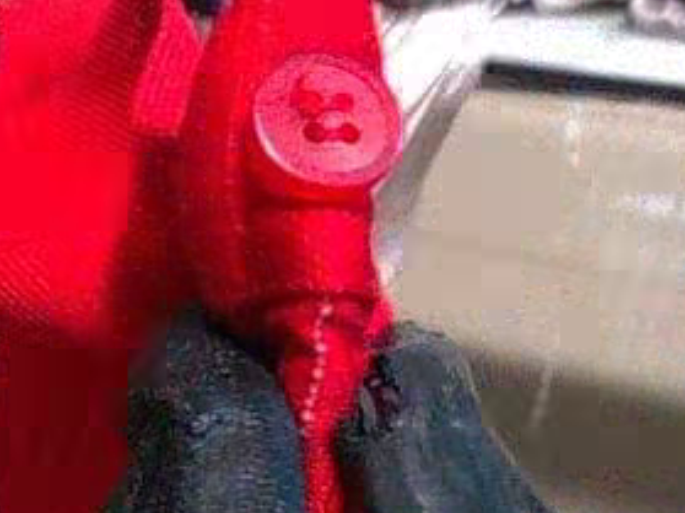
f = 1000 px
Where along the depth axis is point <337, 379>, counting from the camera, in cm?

7.5 cm

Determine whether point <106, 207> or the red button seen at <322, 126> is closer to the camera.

the red button seen at <322, 126>

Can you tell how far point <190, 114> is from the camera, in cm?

8.6 cm

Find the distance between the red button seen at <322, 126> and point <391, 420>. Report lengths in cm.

2.5 cm

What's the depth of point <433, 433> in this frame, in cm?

7.2 cm

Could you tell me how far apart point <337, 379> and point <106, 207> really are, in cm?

4.6 cm

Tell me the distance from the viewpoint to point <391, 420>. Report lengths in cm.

7.2 cm

